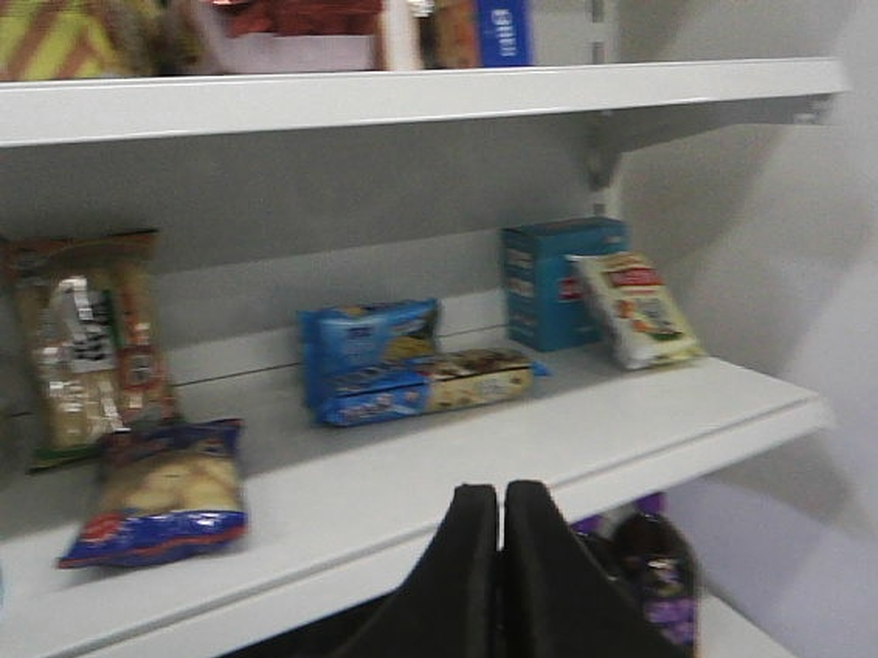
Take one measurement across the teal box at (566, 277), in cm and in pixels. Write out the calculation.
True span ~ 15.4 cm
Edge pixels: (562, 221), (573, 345)
Apparent span = sqrt((573 - 562)**2 + (345 - 221)**2) = 124 px
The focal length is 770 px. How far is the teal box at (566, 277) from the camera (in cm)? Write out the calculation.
Depth = focal length * true span / apparent span = 770 * 15.4 / 124 = 95.6 cm
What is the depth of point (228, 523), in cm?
52.1
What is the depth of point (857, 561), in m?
0.894
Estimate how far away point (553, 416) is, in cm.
73.7
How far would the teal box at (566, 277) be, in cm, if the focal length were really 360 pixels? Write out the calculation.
Depth = focal length * true span / apparent span = 360 * 15.4 / 124 = 44.7 cm
